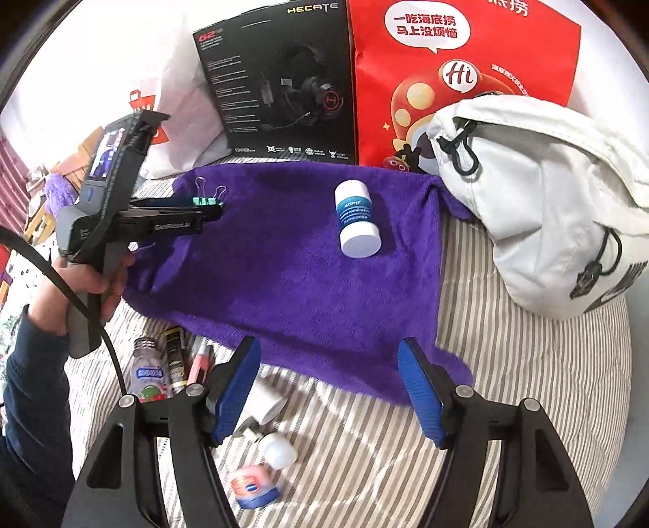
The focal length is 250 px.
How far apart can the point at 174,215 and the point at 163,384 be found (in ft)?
0.49

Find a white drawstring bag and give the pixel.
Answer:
[547,195]

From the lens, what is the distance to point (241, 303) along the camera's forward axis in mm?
224

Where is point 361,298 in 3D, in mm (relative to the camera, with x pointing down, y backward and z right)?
(19, -213, 27)

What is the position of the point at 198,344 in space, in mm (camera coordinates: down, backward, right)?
(65, -210, -126)

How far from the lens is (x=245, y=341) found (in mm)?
103

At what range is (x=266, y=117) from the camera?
0.922ft

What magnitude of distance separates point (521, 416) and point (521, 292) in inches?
6.70

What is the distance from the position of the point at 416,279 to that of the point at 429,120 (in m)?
0.16

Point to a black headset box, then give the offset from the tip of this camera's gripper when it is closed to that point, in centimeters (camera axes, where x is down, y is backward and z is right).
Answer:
(280, 81), offset (-26.9, -9.8, -6.0)

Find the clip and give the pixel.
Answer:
(209, 201)

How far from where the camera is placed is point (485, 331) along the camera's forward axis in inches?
7.43

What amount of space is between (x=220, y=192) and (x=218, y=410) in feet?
1.01

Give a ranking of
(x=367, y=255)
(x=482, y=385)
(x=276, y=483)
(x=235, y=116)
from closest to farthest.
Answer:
(x=276, y=483), (x=482, y=385), (x=367, y=255), (x=235, y=116)

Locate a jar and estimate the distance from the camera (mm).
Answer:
(251,483), 130 mm

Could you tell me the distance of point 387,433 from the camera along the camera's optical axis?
15.9cm

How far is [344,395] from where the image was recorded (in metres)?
0.18

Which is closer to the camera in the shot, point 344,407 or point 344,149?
point 344,407

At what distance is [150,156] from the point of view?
0.30m

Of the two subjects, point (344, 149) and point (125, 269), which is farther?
point (344, 149)

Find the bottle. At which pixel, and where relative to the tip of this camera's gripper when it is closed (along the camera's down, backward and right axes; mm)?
(357,219), offset (-86, -85, 23)

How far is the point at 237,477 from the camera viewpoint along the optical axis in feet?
0.43

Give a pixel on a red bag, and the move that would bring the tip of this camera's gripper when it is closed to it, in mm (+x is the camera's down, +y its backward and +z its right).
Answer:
(462, 81), offset (-211, -19, 118)
